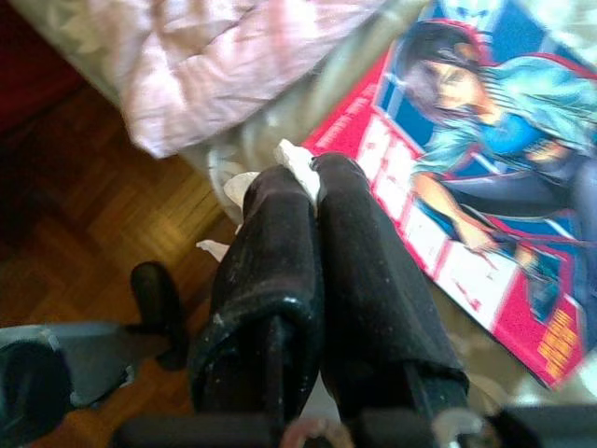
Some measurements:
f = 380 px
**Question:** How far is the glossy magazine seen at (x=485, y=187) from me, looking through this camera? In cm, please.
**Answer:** 21.1 cm

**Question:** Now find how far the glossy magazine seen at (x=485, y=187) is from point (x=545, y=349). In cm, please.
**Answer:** 10.2 cm

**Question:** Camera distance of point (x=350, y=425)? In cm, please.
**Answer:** 5.5 cm

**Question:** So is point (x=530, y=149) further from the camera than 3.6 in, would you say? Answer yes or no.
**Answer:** yes

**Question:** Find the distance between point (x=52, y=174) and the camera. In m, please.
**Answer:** 0.802 m

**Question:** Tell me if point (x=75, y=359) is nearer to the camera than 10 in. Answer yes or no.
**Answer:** no

